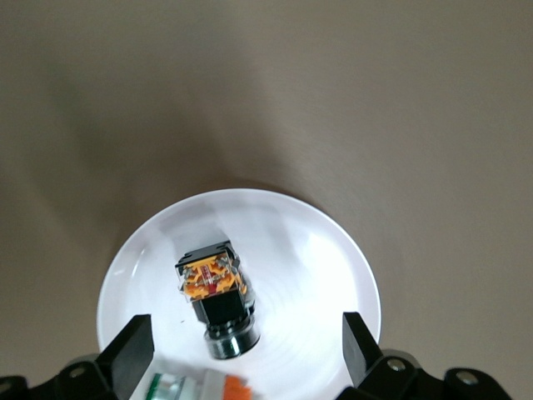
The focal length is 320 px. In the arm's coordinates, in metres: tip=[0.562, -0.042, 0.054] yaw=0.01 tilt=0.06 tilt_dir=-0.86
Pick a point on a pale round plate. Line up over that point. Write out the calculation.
Pale round plate: pixel (316, 250)
Going straight down, the gripper lands at: (248, 278)
Gap right in the image ~ 0.047 m
Gap up in the image ~ 0.017 m
Image right, in the arm's axes = (cos(yaw), sin(yaw)) = (cos(0.01), sin(0.01)) = (1.000, 0.010)
Image up, in the arm's axes = (-sin(yaw), cos(yaw)) = (-0.010, 1.000)
Move = gap right * image right + gap up * image up = 0.047 * (1.000, 0.010) + 0.017 * (-0.010, 1.000) = (0.047, 0.017) m
Target = tip + move = (0.562, -0.042) + (0.047, 0.017) = (0.609, -0.025) m
Distance to move = sqrt(0.047**2 + 0.017**2) = 0.050 m
Lined up already (within 0.02 m)? 0.050 >= 0.02, so no
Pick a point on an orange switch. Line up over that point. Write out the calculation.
Orange switch: pixel (216, 296)
Going straight down, the gripper lands at: (248, 278)
Gap right in the image ~ -0.019 m
Gap up in the image ~ -0.003 m
Image right, in the arm's axes = (cos(yaw), sin(yaw)) = (cos(0.01), sin(0.01)) = (1.000, 0.010)
Image up, in the arm's axes = (-sin(yaw), cos(yaw)) = (-0.010, 1.000)
Move = gap right * image right + gap up * image up = -0.019 * (1.000, 0.010) + (-0.003) * (-0.010, 1.000) = (-0.019, -0.003) m
Target = tip + move = (0.562, -0.042) + (-0.019, -0.003) = (0.543, -0.045) m
Distance to move = sqrt((-0.019)**2 + (-0.003)**2) = 0.019 m
Lined up already (within 0.02 m)? 0.019 < 0.02, so yes
